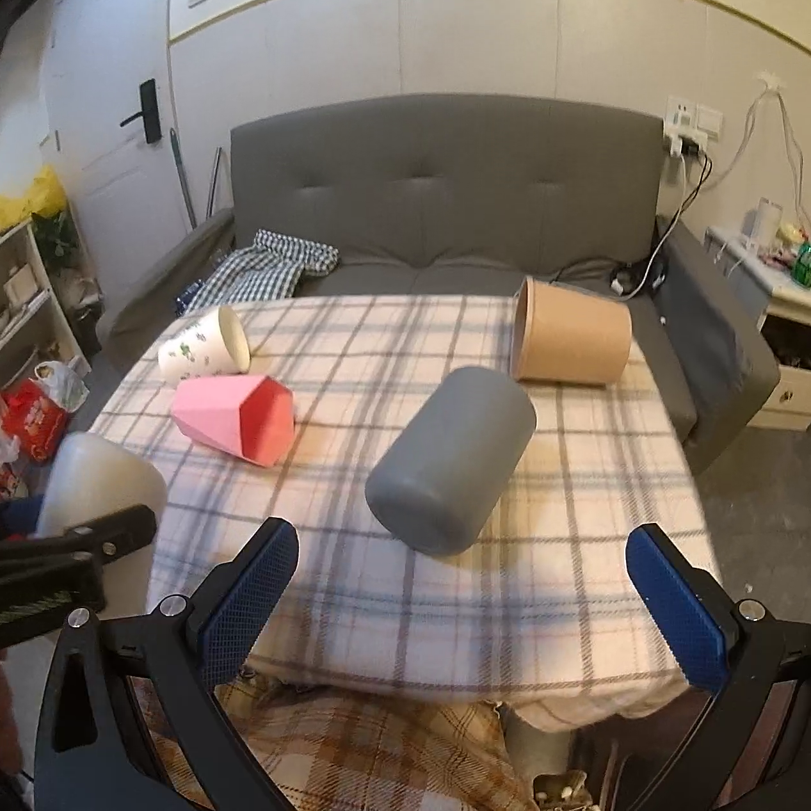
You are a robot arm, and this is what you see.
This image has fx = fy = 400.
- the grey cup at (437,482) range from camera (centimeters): 19.5
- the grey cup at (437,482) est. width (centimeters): 6.5
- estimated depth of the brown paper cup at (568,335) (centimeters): 29.0
